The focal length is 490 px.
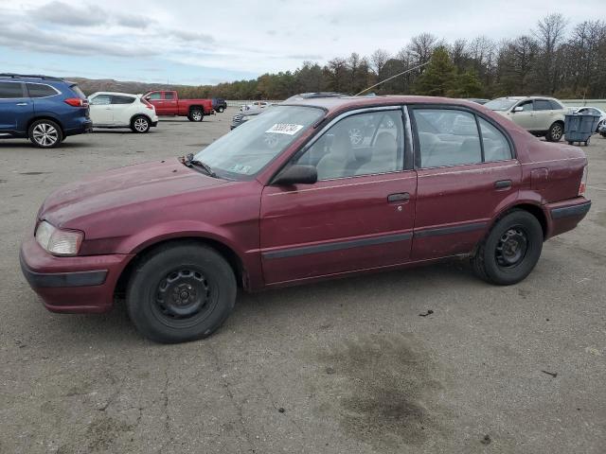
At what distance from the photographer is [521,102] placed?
17.8m

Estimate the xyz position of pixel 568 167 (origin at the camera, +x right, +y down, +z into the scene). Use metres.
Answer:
(2.33, -0.52, 4.30)

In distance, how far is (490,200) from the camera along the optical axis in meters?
3.93

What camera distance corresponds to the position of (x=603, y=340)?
3.32m

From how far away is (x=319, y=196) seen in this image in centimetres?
332

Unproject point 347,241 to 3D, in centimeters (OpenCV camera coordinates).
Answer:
(31, 10, 347)

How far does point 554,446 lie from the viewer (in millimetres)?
2301

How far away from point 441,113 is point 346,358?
2.12 meters

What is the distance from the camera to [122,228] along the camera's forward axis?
2906 mm

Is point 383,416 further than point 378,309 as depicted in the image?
No

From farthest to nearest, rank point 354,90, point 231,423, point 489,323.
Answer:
point 354,90, point 489,323, point 231,423

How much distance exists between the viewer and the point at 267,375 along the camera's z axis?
9.34 feet

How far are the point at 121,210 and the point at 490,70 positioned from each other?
84.1 m

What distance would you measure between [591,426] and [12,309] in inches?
148

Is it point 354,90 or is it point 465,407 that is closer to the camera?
point 465,407

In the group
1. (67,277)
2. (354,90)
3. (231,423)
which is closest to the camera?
(231,423)

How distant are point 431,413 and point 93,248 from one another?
82.9 inches

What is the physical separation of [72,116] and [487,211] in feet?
39.5

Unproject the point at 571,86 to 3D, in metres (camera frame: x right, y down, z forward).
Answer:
(33.43, -17.51, 61.03)

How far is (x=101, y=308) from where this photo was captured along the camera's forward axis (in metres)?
2.99

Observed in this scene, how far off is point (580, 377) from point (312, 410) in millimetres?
1614

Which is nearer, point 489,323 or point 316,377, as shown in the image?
point 316,377

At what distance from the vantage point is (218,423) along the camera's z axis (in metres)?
2.41
